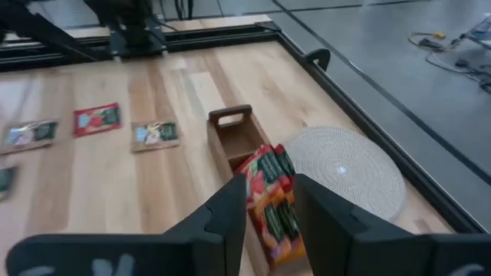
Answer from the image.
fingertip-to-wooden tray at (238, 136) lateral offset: left 1.0 inches
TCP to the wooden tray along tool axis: 11.9 inches
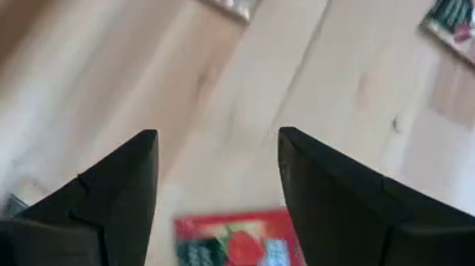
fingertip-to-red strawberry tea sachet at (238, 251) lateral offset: right 0.8 inches
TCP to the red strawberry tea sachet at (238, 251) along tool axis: 3.1 inches
